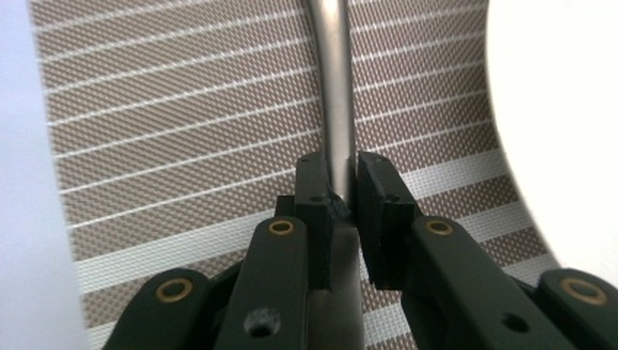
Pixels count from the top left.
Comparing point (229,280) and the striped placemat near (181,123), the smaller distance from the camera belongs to point (229,280).
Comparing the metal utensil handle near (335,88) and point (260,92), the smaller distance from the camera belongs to the metal utensil handle near (335,88).
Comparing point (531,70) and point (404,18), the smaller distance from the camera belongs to point (531,70).
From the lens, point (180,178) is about 11.7 cm away.
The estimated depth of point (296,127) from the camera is 12.4 cm.
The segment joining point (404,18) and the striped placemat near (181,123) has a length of 10.3 cm.
